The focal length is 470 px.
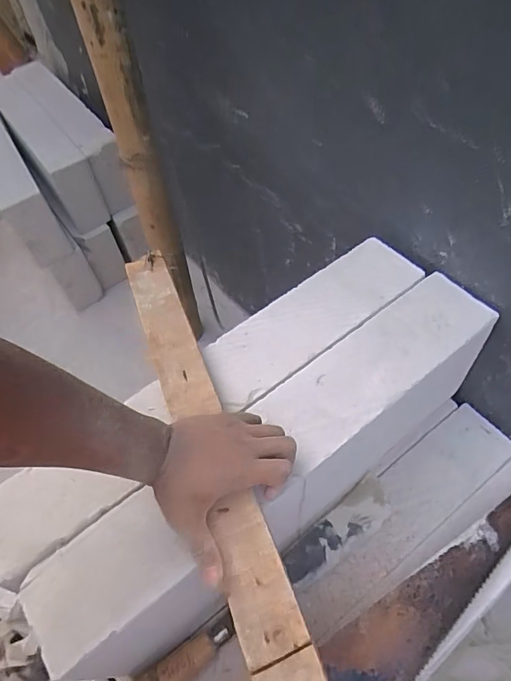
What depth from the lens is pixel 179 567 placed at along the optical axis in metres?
0.431

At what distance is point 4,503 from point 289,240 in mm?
626

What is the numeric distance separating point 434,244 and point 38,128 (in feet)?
4.435

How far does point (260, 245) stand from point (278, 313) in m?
0.427

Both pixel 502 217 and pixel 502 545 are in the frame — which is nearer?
pixel 502 217

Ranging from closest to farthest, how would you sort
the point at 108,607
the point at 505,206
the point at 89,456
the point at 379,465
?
the point at 89,456 → the point at 108,607 → the point at 505,206 → the point at 379,465

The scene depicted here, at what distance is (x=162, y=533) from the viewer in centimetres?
45.2

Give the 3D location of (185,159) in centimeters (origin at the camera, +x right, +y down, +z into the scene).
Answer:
(-15.6, -40.2, 105.5)

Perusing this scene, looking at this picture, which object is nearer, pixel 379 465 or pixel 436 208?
pixel 436 208

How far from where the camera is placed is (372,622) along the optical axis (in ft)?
1.640

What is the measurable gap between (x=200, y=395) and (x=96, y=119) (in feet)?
3.727

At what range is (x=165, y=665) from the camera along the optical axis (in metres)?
0.535

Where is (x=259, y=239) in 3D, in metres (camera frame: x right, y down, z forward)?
(0.008, -0.208, 0.972)

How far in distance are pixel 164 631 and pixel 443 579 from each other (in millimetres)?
333

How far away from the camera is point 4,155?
4.619ft

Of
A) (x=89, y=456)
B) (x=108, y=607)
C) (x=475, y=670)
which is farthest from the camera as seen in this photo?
(x=475, y=670)

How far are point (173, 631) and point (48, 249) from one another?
977mm

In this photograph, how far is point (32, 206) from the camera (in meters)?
1.148

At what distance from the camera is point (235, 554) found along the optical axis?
0.405 metres

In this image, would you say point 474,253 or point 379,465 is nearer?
point 474,253

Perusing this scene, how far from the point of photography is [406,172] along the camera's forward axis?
569mm

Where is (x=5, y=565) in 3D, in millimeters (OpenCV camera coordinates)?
(-243, 219, 451)

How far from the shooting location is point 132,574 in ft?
1.426
